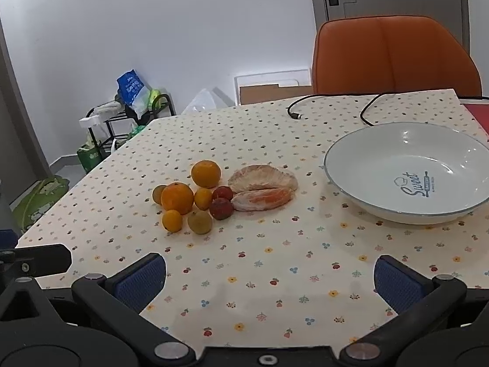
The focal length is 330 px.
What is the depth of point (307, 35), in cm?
172.0
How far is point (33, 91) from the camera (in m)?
2.25
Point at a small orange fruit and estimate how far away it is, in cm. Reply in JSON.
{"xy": [206, 172], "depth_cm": 42.4}
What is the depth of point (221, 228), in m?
0.36
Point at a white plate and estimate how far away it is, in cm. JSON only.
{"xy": [408, 172], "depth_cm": 38.1}
